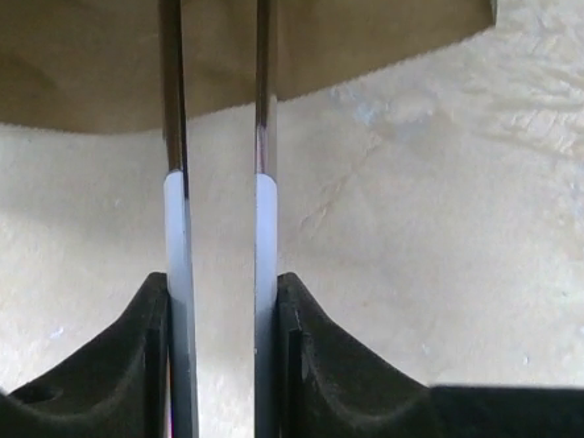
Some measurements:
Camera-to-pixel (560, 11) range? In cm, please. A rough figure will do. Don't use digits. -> Twenty-five centimetres.
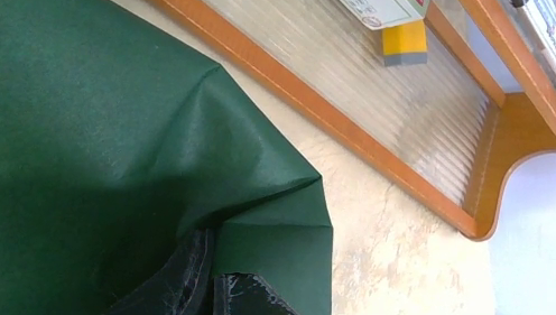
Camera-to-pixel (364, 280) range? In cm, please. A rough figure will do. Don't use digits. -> Forty-seven centimetres.
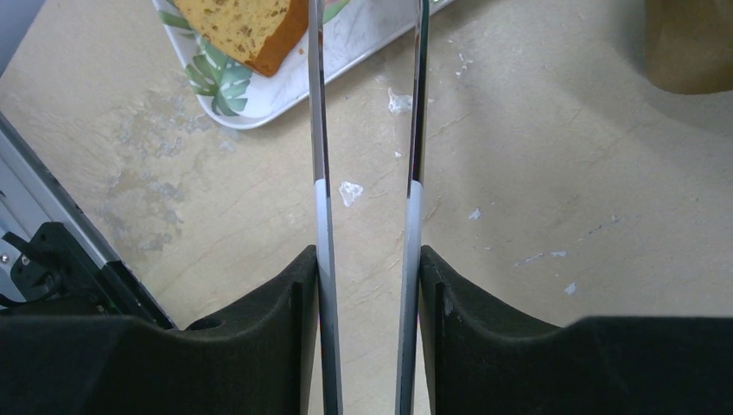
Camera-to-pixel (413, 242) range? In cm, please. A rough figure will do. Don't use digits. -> Fourteen centimetres.
